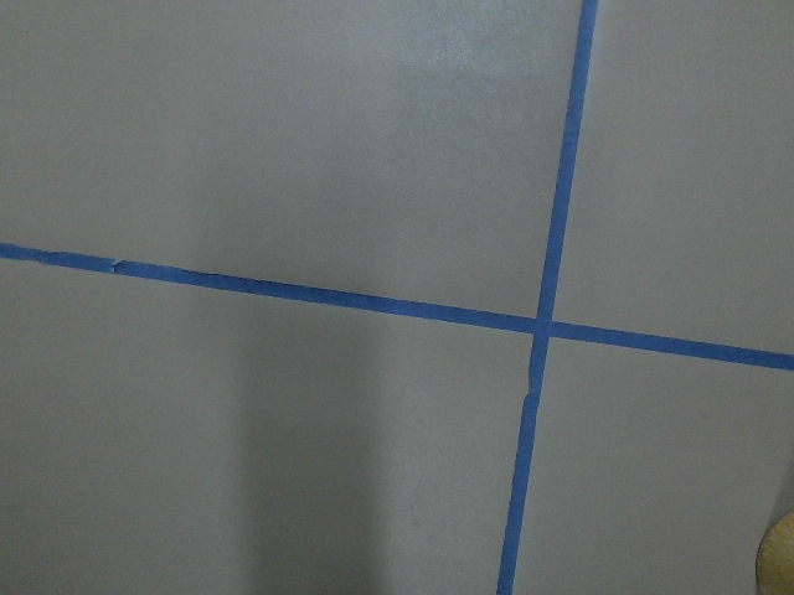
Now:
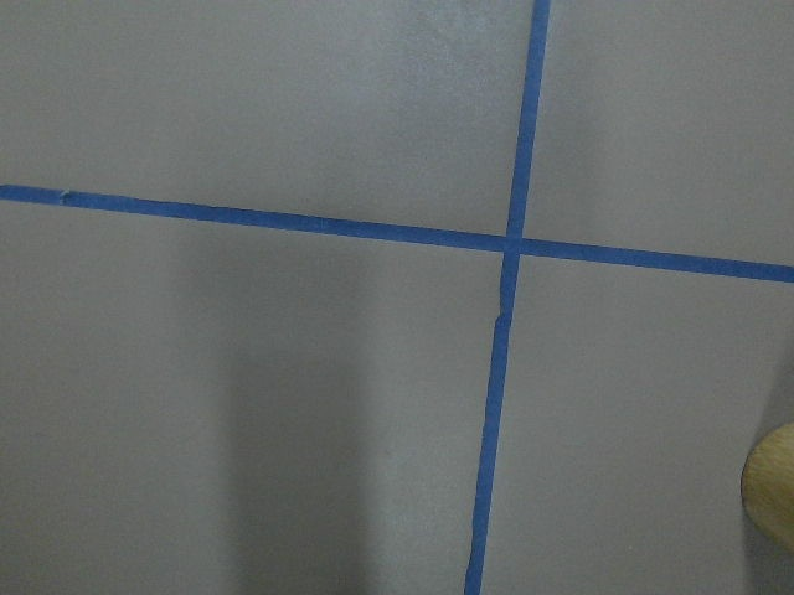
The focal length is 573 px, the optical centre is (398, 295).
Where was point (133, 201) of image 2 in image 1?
[181, 272]
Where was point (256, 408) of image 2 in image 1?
[290, 475]
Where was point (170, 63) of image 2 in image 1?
[222, 144]
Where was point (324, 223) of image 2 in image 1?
[362, 300]
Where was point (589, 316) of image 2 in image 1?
[614, 398]
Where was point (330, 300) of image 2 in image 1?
[366, 373]
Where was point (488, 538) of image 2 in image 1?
out of view
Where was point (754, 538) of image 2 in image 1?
out of view
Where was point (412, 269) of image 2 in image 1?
[445, 347]
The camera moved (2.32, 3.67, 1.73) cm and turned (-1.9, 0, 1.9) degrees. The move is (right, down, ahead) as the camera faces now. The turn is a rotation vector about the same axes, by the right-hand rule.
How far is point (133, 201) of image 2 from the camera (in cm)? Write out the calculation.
Match in image 1: (181, 272)
Lens distortion: small
With the camera's turn undone = (181, 272) rotated by (1.9, 0, -1.9) degrees = (180, 260)
Shift in y = 260 − 201 = 59 px
Pixels from centre = 260 − 295 = -35 px
Depth = (focal length × move down − pixels from centre × move ahead) / shift = (573 × 3.67 − (-35) × 1.73) / 59 = (2102.91 − (-60.55)) / 59 = 2163.46 / 59 = 36.7 cm
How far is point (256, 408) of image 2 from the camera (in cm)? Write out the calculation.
Match in image 1: (290, 475)
Lens distortion: small
With the camera's turn undone = (290, 475) rotated by (1.9, 0, -1.9) degrees = (297, 458)
Shift in y = 458 − 408 = 50 px
Pixels from centre = 458 − 295 = 163 px
Depth = (focal length × move down − pixels from centre × move ahead) / shift = (573 × 3.67 − 163 × 1.73) / 50 = (2102.91 − 281.99) / 50 = 1820.92 / 50 = 36.4 cm
